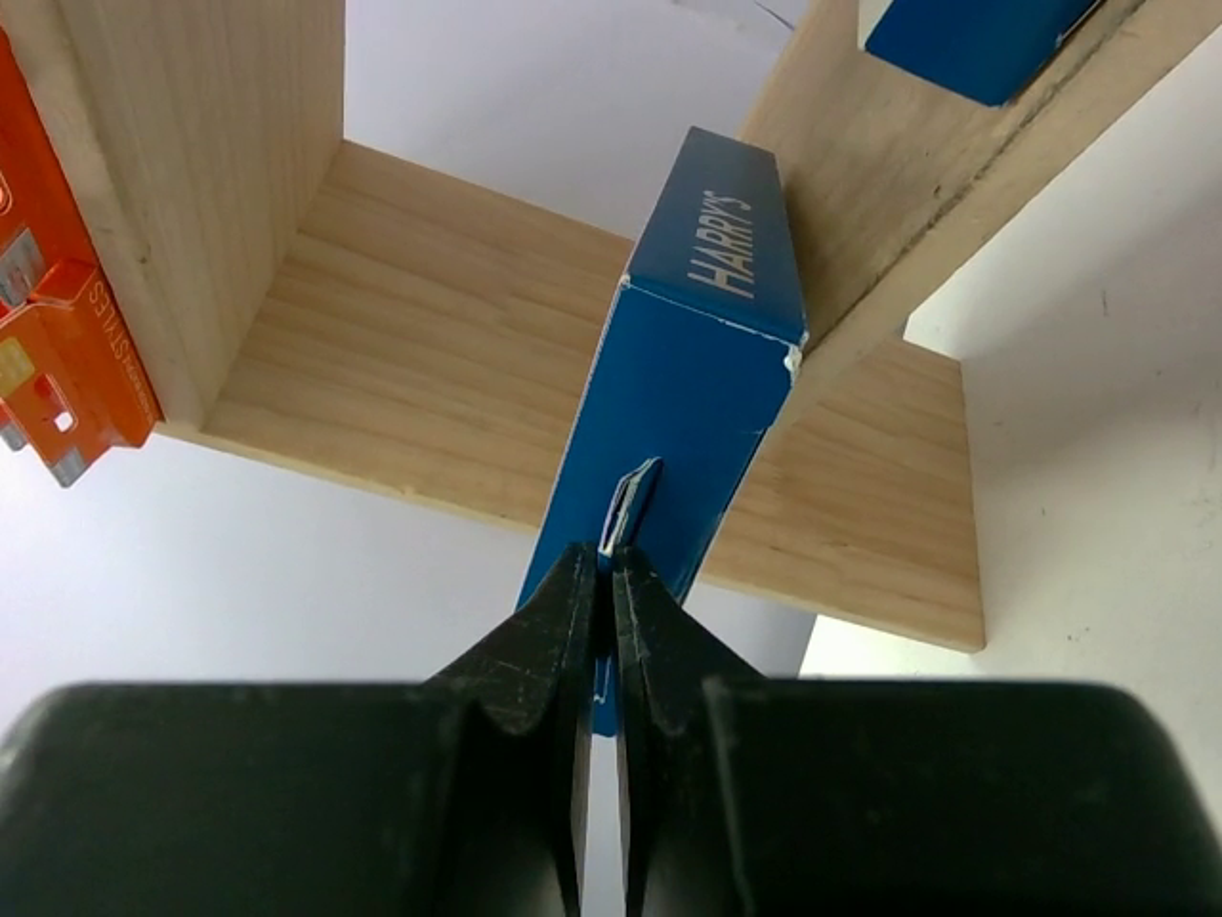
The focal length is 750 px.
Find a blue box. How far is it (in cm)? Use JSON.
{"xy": [697, 358], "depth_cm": 12.8}
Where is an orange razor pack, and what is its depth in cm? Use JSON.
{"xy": [79, 400], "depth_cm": 27.2}
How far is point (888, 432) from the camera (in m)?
0.453
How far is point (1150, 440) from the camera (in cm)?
34.5
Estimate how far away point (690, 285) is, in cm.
12.8
